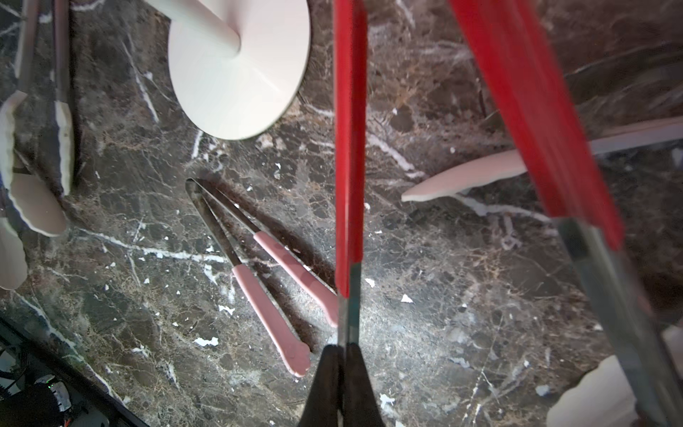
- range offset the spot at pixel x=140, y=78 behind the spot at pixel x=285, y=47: 5.3 cm.
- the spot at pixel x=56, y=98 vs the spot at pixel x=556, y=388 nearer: The spot at pixel x=556, y=388.
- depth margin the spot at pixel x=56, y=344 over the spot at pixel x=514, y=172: 20.5 cm.
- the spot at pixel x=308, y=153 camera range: 19.0 cm.
